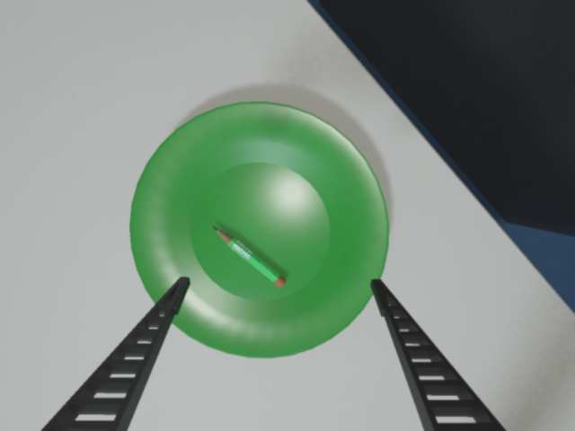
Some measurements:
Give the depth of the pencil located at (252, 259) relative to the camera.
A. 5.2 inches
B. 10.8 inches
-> B. 10.8 inches
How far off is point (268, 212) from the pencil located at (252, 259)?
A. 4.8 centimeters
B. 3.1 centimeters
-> A. 4.8 centimeters
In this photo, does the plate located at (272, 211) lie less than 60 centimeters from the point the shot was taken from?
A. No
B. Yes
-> B. Yes
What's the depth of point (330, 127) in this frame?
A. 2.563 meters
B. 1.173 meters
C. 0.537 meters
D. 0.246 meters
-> D. 0.246 meters
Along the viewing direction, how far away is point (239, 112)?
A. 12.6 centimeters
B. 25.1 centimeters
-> B. 25.1 centimeters
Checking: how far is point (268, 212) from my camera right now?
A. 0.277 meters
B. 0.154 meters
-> A. 0.277 meters
